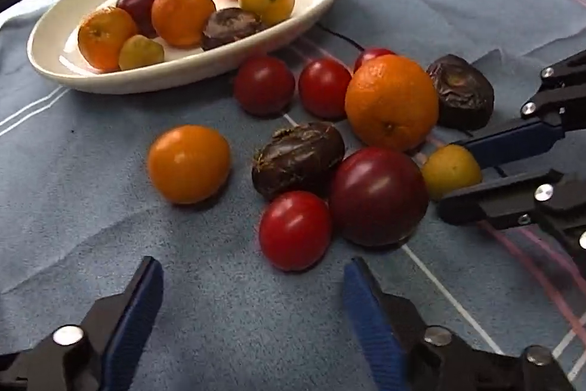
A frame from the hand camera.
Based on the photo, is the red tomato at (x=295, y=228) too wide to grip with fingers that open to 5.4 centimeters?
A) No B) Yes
A
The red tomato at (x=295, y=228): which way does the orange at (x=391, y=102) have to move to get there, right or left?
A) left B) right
A
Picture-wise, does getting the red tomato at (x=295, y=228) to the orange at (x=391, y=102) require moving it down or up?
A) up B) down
A
